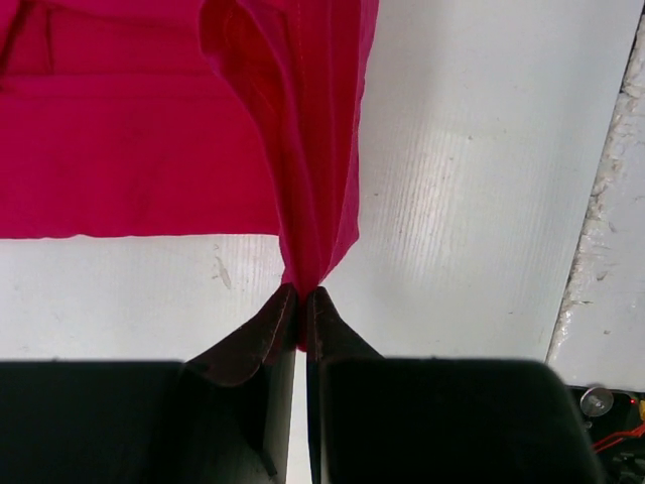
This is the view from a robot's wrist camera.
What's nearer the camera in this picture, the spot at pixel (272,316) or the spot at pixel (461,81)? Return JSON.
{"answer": "spot at pixel (272,316)"}

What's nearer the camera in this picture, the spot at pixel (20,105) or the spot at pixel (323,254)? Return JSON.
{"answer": "spot at pixel (323,254)"}

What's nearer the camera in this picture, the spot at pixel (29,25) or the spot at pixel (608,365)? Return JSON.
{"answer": "spot at pixel (29,25)"}

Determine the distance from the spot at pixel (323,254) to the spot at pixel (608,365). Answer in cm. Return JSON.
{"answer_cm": 34.9}

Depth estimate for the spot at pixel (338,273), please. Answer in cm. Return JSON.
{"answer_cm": 32.5}

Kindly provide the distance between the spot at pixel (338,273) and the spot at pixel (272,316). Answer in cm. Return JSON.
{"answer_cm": 21.6}

